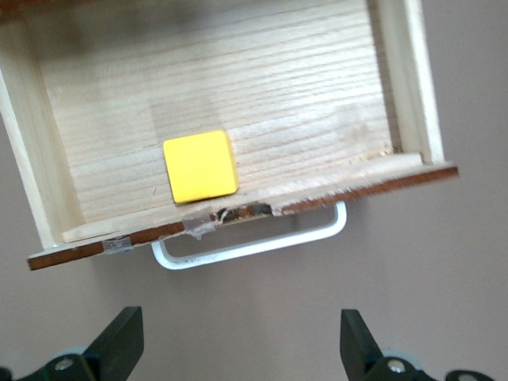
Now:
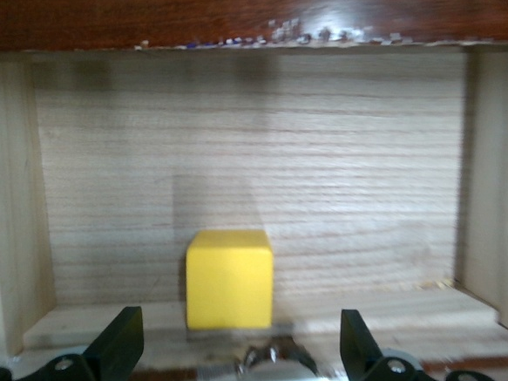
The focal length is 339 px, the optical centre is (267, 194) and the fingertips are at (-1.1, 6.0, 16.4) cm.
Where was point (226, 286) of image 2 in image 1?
[196, 166]
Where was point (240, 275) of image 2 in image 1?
[204, 156]
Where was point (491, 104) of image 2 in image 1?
out of view
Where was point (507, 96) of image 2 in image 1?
out of view
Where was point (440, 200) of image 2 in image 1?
[365, 83]
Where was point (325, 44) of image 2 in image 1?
out of view
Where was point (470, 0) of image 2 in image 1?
out of view
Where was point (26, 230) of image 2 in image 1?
[51, 160]
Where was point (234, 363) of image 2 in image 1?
[211, 216]
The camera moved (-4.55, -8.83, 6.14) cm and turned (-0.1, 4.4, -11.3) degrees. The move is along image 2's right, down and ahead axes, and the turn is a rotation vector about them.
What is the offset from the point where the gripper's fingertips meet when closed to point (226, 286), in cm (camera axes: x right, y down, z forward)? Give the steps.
Match in image 1: (196, 166)
Lens distortion: small
With the camera's turn undone = (196, 166) rotated by (0.1, -4.4, 11.3) degrees = (176, 149)
Parallax in y = 149 - 286 = -137 px
Pixels from centre = 149 - 194 = -45 px
Depth = (focal length · move down - pixels from centre · move ahead) / parallax = (339 · (-8.83) - (-45) · 6.14) / (-137) = (-2993.37 - (-276.3)) / (-137) = -2717.07 / (-137) = 19.8 cm
Right of the camera = (x - centre x) · depth / focal length = (226 - 267) · 19.8 / 339 = -2.4 cm
Down from the camera = (y - centre y) · depth / focal length = (286 - 194) · 19.8 / 339 = 5.4 cm
From the fingertips = (right, down, depth) - fingertips = (-2.4, 5.4, 19.8) - (-1.1, 6.0, 16.4) = (-1.3, -0.6, 3.4) cm
Between the fingers? no
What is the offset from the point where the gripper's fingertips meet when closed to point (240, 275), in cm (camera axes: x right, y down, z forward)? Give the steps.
Match in image 1: (204, 156)
Lens distortion: small
With the camera's turn undone = (204, 156) rotated by (0.1, -4.4, 11.3) degrees = (186, 140)
Parallax in y = 140 - 275 = -135 px
Pixels from centre = 140 - 194 = -54 px
Depth = (focal length · move down - pixels from centre · move ahead) / parallax = (339 · (-8.83) - (-54) · 6.14) / (-135) = (-2993.37 - (-331.56)) / (-135) = -2661.81 / (-135) = 19.7 cm
Right of the camera = (x - centre x) · depth / focal length = (240 - 267) · 19.7 / 339 = -1.6 cm
Down from the camera = (y - centre y) · depth / focal length = (275 - 194) · 19.7 / 339 = 4.7 cm
From the fingertips = (right, down, depth) - fingertips = (-1.6, 4.7, 19.7) - (-1.1, 6.0, 16.4) = (-0.5, -1.3, 3.3) cm
Between the fingers? no
